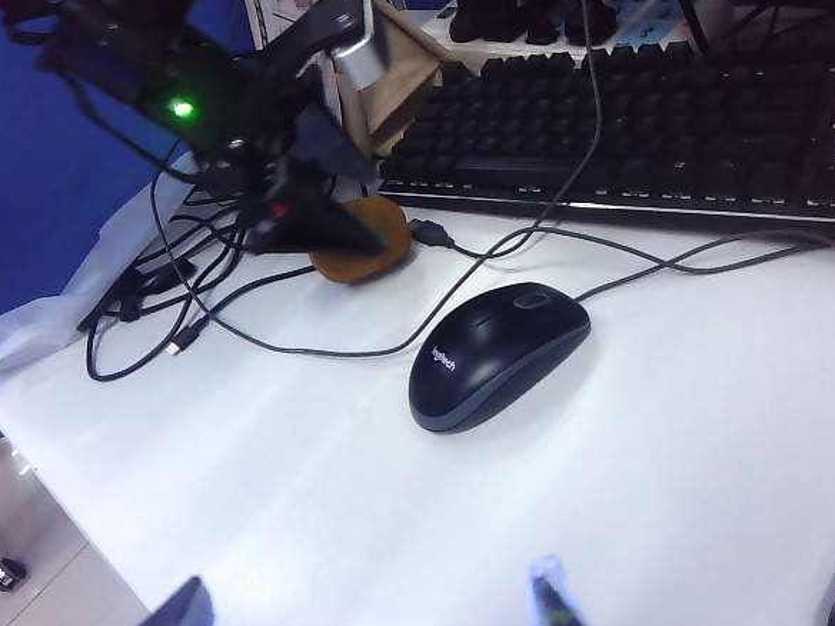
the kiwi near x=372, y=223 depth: 0.44 m.
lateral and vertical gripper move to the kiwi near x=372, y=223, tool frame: 0.04 m left, 0.09 m down.
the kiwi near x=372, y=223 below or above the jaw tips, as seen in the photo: Above.
